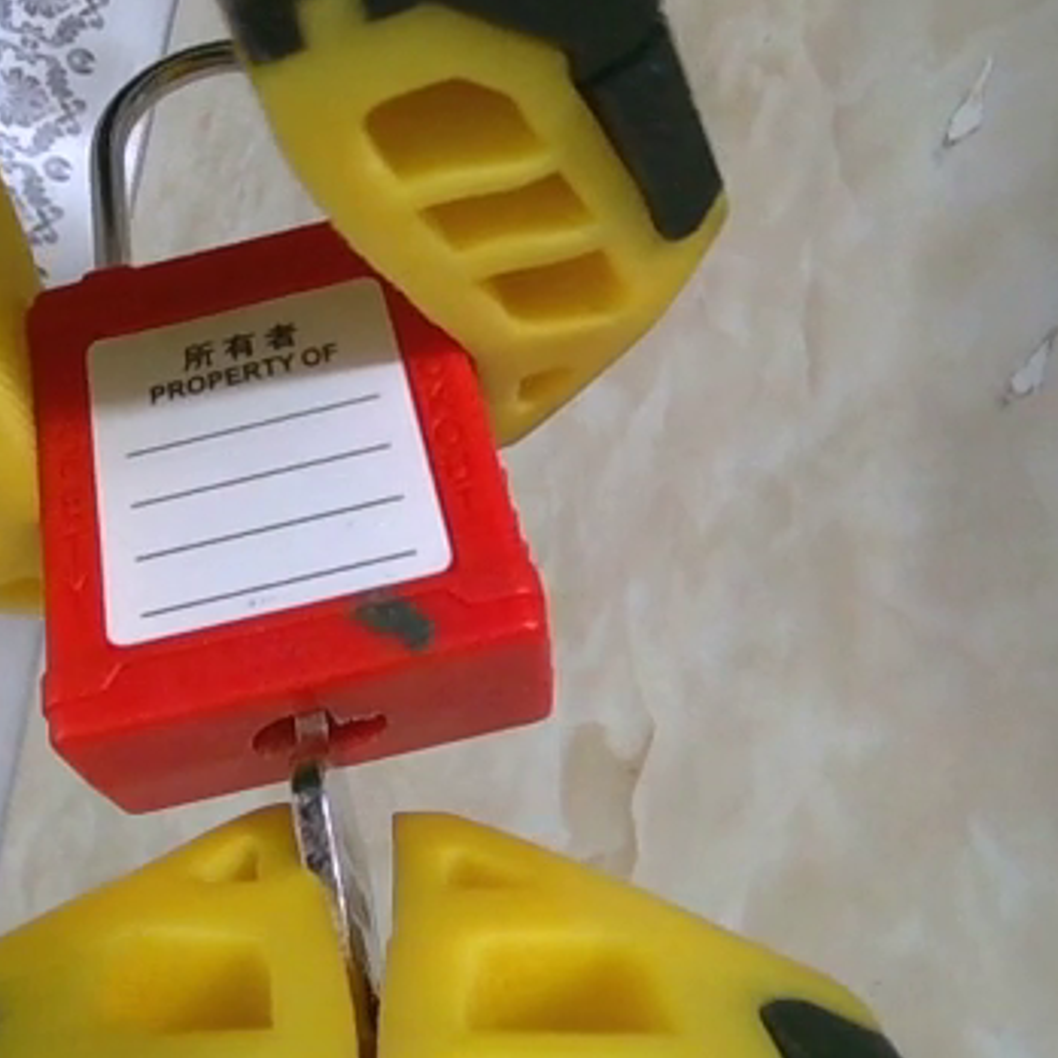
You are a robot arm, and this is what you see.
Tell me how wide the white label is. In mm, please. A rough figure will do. approximately 27mm
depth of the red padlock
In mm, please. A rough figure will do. approximately 90mm
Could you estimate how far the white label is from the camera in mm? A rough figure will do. approximately 96mm
